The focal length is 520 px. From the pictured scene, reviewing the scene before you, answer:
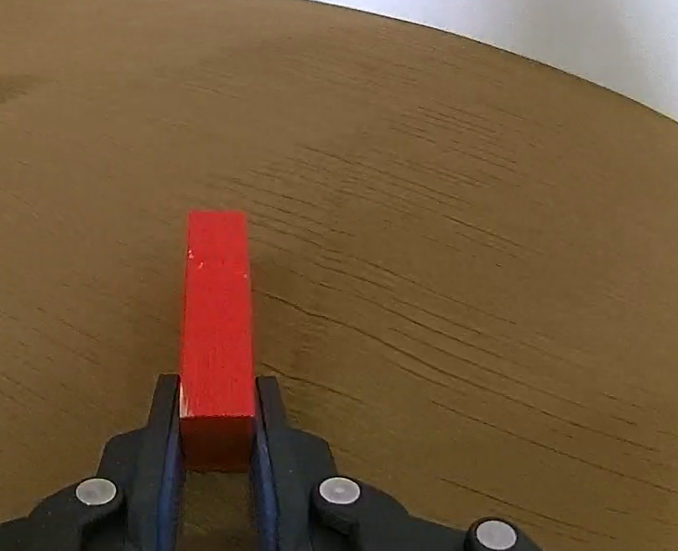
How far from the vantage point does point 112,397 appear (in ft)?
0.410

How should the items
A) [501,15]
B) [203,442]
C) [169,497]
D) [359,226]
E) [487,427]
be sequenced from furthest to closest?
[501,15]
[359,226]
[487,427]
[203,442]
[169,497]

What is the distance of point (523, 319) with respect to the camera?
168mm

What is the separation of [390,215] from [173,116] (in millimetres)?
107

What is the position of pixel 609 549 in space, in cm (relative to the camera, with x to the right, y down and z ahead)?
(8.3, 7.6, 11.9)

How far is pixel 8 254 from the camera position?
14.7 cm

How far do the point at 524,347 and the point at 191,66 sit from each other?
0.210m

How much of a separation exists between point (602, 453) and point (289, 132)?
17.5 centimetres

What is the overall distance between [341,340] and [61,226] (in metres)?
0.103

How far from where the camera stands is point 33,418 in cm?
11.6

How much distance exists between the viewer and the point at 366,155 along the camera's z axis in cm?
21.4

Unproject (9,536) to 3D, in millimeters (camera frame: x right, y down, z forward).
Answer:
(-46, 40, 57)

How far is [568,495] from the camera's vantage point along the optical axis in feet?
0.425

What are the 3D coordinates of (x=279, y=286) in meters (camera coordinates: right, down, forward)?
(-0.018, 0.003, 0.161)

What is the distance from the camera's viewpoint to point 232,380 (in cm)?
10.0

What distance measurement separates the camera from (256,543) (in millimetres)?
109

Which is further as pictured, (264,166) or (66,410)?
(264,166)

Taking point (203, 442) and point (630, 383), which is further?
point (630, 383)

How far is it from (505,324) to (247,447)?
99 millimetres

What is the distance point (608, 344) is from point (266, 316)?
12.3 cm

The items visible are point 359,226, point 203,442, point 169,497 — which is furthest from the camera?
point 359,226

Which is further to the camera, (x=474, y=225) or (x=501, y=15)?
(x=501, y=15)

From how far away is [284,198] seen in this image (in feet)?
0.618
